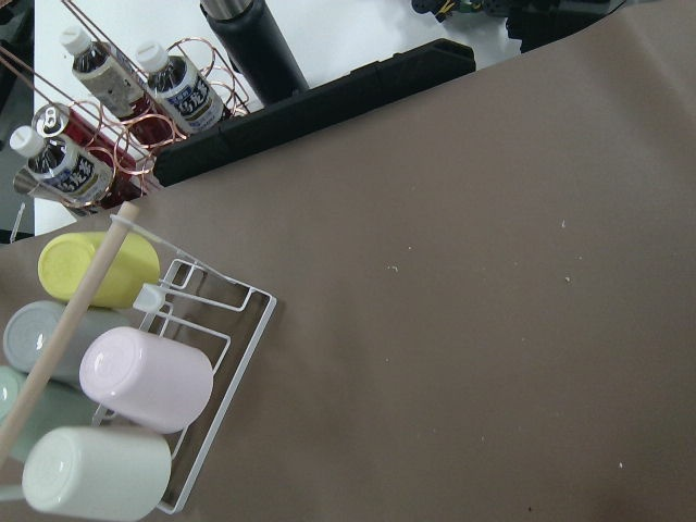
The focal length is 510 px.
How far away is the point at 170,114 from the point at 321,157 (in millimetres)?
191

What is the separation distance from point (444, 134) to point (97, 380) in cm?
40.2

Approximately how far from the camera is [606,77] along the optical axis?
1.691ft

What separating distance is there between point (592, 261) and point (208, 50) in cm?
62.4

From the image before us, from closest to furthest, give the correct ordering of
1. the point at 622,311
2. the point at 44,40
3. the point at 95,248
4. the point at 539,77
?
the point at 95,248, the point at 622,311, the point at 539,77, the point at 44,40

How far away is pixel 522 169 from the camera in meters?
0.507

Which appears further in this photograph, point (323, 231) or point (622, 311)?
point (323, 231)

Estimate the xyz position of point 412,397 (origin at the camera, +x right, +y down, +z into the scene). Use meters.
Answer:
(0.059, 0.122, 0.462)

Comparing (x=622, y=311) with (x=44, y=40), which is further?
(x=44, y=40)

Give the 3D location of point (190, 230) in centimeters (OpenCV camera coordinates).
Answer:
(-18.2, -3.9, 58.3)

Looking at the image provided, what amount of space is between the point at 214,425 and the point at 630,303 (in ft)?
1.312

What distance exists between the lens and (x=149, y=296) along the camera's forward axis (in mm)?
380

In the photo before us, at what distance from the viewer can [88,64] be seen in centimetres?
59.8

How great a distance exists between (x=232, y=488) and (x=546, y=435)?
28.8 centimetres

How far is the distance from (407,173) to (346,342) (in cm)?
18.9

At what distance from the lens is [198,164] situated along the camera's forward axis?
59.5cm

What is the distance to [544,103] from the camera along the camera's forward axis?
0.524m

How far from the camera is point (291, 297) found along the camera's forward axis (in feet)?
1.720

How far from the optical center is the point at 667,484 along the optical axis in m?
0.393

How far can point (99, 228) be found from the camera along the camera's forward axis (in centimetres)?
62.1

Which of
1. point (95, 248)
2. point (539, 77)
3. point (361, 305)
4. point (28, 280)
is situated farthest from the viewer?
point (28, 280)

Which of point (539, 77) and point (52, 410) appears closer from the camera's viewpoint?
point (52, 410)

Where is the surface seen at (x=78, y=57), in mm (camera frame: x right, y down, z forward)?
(-318, -245, 595)
